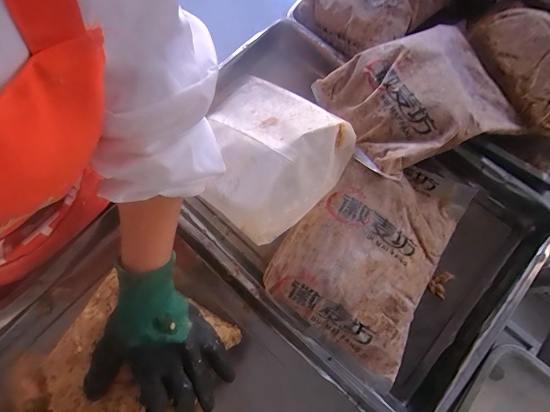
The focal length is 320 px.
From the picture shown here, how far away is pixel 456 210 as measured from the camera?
484mm

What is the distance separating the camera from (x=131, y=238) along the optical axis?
14.04 inches

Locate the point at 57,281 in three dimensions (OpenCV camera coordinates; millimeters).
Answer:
(-322, 113, 474)

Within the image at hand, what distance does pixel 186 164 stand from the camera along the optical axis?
313 millimetres

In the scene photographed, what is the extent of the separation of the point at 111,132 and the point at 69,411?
340mm

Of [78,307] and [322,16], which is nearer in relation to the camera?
[78,307]

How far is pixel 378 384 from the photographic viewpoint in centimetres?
41.0

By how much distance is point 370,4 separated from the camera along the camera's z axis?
56.1cm

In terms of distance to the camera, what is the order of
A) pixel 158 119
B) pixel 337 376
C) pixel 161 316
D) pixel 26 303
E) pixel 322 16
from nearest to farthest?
1. pixel 158 119
2. pixel 161 316
3. pixel 337 376
4. pixel 26 303
5. pixel 322 16

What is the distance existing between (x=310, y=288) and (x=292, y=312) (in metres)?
0.053

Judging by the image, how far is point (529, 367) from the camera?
18.19 inches

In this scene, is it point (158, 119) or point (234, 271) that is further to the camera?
point (234, 271)

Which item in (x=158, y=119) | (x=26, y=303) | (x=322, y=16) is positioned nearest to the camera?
(x=158, y=119)

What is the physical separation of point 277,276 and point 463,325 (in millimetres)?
285

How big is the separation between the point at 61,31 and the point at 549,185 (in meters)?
0.637

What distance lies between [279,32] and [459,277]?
0.540 m

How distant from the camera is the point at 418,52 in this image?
18.26 inches

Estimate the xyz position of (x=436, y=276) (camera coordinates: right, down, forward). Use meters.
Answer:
(0.248, 0.109, 0.491)

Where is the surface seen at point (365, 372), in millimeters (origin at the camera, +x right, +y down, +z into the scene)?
(117, 214, 412)

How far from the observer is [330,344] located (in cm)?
42.4

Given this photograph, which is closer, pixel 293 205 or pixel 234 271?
pixel 293 205

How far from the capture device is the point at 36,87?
0.169m

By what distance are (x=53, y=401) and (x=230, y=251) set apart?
0.275 meters
